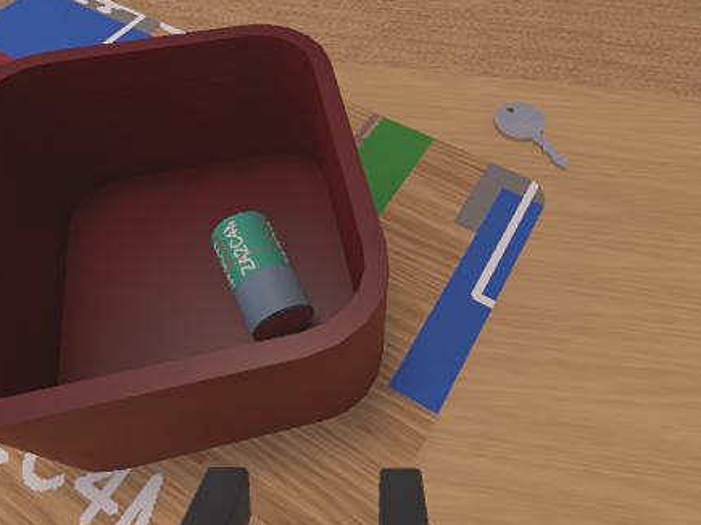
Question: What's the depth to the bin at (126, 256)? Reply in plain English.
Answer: It's about 23.7 cm away.

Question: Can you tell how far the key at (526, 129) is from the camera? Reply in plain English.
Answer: Roughly 27.3 cm from the viewpoint.

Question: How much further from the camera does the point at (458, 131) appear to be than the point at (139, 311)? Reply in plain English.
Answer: The point at (458, 131) sits 5.5 cm further back.

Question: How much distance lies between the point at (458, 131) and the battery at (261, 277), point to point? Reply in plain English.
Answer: It's about 14.6 cm.

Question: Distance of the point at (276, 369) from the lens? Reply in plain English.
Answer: 14.1 cm, roughly.

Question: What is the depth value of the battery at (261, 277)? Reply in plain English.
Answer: It's about 20.0 cm away.

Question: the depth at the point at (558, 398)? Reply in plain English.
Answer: Approximately 20.2 cm.

